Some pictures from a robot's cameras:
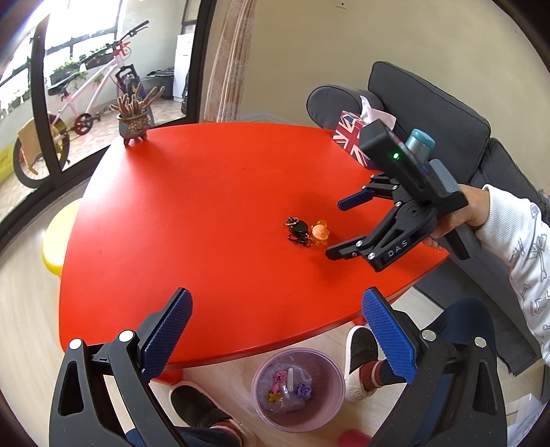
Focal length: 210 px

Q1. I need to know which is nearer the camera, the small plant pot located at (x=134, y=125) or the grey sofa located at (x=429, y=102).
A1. That's the small plant pot.

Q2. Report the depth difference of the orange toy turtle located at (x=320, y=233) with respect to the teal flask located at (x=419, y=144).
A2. That's about -82 mm.

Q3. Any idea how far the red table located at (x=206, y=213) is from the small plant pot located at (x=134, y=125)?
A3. Looks like 290 mm.

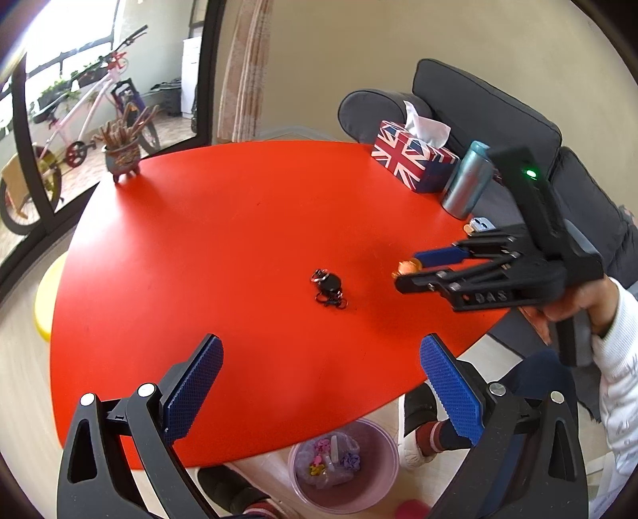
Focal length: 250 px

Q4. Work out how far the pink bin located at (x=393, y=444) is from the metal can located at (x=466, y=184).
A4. Roughly 516 mm.

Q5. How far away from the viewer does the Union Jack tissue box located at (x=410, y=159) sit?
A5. Somewhere near 436 mm.

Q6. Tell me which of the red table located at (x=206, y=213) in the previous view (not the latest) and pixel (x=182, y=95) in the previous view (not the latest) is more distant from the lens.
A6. pixel (x=182, y=95) in the previous view (not the latest)

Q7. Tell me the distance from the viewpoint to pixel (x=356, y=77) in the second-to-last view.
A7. It's 1118 mm away.

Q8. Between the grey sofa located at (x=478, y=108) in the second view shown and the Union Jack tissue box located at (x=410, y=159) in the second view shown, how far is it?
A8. Approximately 779 mm.

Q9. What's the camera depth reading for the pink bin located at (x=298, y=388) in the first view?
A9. I'd say 481 mm.

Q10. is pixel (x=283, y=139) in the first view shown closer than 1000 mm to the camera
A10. yep

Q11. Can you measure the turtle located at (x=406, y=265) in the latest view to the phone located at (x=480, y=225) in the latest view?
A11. That's roughly 291 mm.

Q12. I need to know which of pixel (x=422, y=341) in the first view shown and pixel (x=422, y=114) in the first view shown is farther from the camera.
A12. That's pixel (x=422, y=114) in the first view shown.

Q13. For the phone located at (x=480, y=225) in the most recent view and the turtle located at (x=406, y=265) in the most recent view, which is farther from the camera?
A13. The phone, it's more distant.

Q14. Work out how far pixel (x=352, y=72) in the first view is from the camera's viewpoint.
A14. 1117 mm or so.

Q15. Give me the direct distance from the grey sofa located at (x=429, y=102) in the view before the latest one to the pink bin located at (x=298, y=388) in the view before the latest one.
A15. My estimate is 1382 mm.

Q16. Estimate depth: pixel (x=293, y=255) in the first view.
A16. That's 266 mm.

